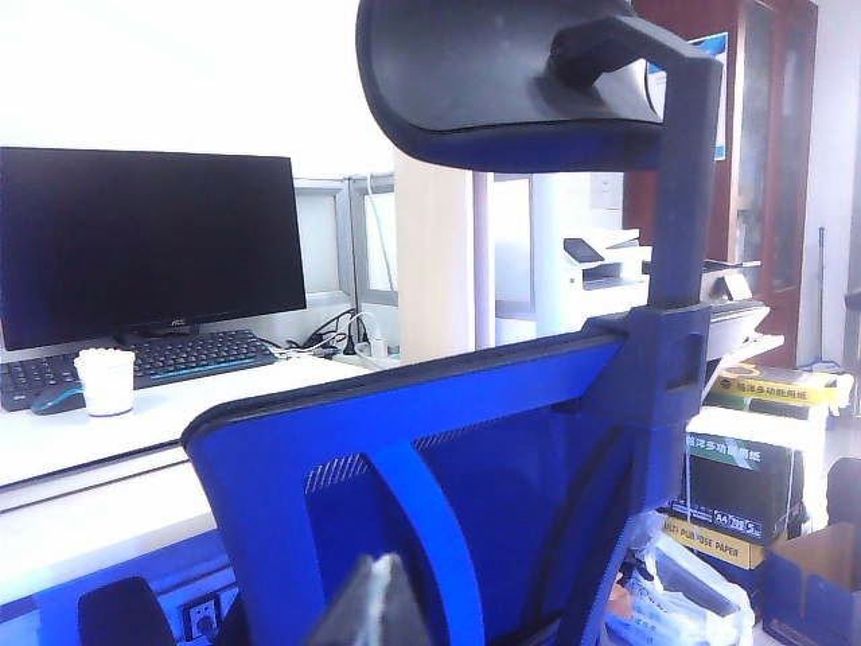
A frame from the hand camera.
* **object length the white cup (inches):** 3.7
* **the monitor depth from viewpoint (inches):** 44.4
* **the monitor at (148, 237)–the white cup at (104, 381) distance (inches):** 14.6
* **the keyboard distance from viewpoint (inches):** 43.0
